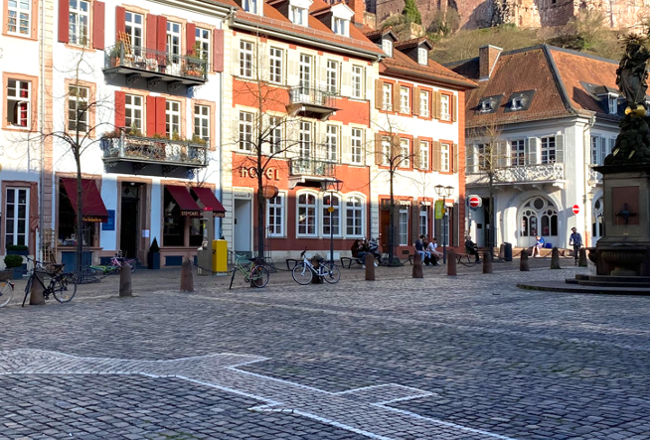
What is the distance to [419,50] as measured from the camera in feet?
174

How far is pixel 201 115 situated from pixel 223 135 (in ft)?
4.30

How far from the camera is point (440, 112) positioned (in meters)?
52.8

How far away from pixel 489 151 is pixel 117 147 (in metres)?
28.5

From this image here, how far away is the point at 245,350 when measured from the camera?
13.1 metres

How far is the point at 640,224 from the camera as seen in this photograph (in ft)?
85.7

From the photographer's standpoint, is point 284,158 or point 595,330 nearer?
point 595,330

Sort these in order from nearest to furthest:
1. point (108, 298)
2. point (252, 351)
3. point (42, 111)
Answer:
point (252, 351), point (108, 298), point (42, 111)

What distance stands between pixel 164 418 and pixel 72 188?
26.9 metres

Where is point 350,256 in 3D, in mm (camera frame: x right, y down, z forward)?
(1165, 1696, 45482)

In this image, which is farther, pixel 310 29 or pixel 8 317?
pixel 310 29

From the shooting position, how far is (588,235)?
185 ft

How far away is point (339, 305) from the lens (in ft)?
68.0

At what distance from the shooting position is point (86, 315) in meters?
18.3

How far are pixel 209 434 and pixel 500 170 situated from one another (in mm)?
51395

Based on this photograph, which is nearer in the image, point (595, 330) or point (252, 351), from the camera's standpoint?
point (252, 351)

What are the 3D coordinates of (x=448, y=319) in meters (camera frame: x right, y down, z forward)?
(2.22, 1.78, 17.79)

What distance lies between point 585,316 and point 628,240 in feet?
27.5

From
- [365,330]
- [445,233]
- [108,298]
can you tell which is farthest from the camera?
[445,233]

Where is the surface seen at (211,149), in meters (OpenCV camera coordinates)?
(-4.69, -2.90, 39.74)

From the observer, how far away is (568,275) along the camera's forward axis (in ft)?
110

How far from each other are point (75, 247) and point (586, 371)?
25.2 meters

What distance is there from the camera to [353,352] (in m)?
13.1
